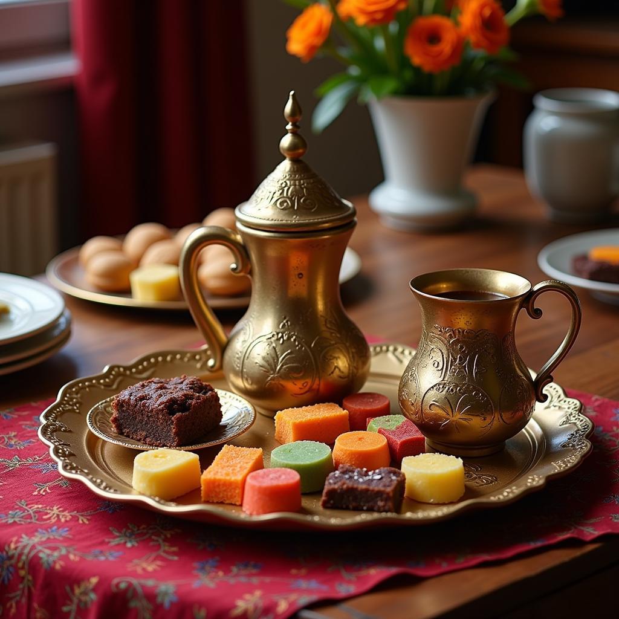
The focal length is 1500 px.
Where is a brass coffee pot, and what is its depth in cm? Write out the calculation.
Pixel: (284, 289)
Endpoints: (286, 405), (291, 93)
Size in the image = sqrt((291 - 286)^2 + (405 - 93)^2) = 312 px
Actual size: about 24.1 cm
Distance = focal length * actual size / size in the image = 1500 * 24.1 / 312 = 115.9 cm
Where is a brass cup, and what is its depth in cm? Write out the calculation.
Pixel: (476, 359)
Endpoints: (450, 453), (499, 272)
Size in the image = sqrt((499 - 450)^2 + (453 - 272)^2) = 188 px
Actual size: about 13.5 cm
Distance = focal length * actual size / size in the image = 1500 * 13.5 / 188 = 107.7 cm
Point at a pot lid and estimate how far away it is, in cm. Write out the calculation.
Pixel: (294, 189)
Endpoints: (290, 92), (297, 230)
Size in the image = sqrt((297 - 290)^2 + (230 - 92)^2) = 138 px
Actual size: about 10.6 cm
Distance = focal length * actual size / size in the image = 1500 * 10.6 / 138 = 115.2 cm
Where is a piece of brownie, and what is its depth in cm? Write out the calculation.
Pixel: (167, 411)
Endpoints: (111, 416), (220, 407)
Size in the image = sqrt((220 - 111)^2 + (416 - 407)^2) = 109 px
Actual size: about 8.1 cm
Distance = focal length * actual size / size in the image = 1500 * 8.1 / 109 = 111.5 cm
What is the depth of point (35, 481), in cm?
110.0
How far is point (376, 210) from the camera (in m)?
1.86
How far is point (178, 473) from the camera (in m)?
1.03
